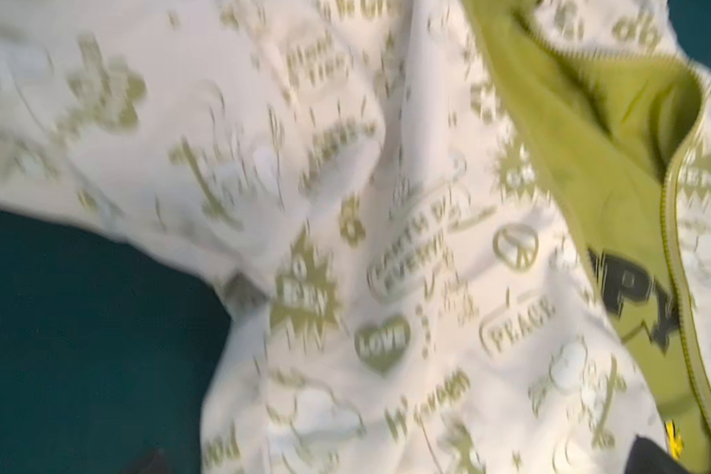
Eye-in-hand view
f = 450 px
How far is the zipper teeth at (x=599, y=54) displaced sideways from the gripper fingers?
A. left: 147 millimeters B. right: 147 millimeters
B
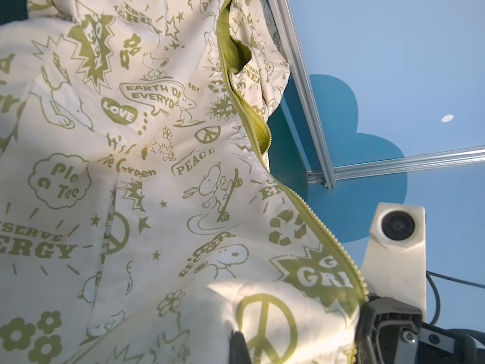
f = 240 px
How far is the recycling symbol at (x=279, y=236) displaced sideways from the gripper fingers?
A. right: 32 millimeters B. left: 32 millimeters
A
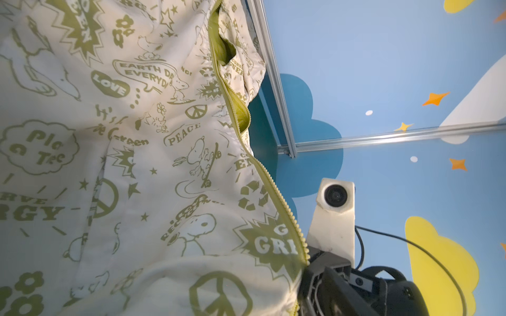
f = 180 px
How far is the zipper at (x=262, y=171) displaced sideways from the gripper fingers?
Right: 12 millimeters.
